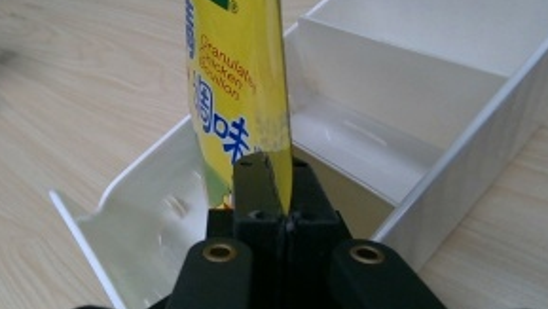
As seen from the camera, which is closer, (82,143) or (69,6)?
(82,143)

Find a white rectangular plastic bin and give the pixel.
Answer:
(492, 109)

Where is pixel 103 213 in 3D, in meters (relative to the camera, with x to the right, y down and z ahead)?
(-0.092, 0.032, 0.213)

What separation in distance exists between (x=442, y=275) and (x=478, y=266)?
16 mm

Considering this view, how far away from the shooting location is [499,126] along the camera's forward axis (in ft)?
0.548

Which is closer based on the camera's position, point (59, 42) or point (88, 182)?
point (88, 182)

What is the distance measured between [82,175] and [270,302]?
0.269 metres

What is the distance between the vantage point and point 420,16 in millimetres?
262

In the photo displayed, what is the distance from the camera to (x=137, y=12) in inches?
17.41

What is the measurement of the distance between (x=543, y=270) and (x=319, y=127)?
5.34 inches

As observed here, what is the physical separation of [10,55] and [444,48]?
474 mm

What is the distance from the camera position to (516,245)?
202 millimetres

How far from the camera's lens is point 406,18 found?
0.269 m

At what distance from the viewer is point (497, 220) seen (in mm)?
211

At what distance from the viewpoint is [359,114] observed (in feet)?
0.887

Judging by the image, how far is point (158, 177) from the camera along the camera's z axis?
236 mm

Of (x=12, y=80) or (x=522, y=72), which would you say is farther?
(x=12, y=80)

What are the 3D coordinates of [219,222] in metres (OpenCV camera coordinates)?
(-0.012, 0.015, 0.089)
